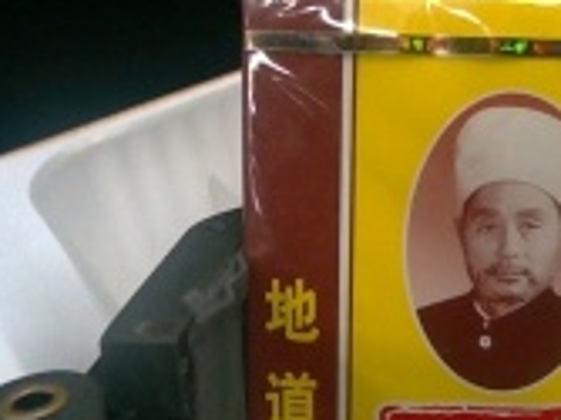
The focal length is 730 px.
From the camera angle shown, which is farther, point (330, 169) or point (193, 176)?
point (193, 176)

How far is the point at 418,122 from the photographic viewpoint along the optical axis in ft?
0.250

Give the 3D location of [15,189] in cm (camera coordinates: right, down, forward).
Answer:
(-14.3, -1.1, 44.0)

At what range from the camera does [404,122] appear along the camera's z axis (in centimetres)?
7.6

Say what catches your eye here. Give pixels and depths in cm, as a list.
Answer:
- box (512, 317): 7.7 cm

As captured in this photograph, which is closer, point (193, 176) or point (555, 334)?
point (555, 334)

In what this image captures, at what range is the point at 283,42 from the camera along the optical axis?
77 millimetres

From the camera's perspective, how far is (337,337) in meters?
0.081

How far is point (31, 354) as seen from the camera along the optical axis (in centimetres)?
33.4

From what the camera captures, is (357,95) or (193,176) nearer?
(357,95)

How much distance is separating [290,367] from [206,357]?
0.013 meters

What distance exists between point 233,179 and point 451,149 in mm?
252

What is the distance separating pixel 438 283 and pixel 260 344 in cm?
2.1

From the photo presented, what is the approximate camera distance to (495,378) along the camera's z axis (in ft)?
0.257

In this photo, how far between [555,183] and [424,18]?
22 mm

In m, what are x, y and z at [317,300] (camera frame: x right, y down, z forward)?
(0.004, 0.010, 0.081)

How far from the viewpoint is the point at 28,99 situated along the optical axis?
3.573 feet

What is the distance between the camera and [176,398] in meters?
0.070
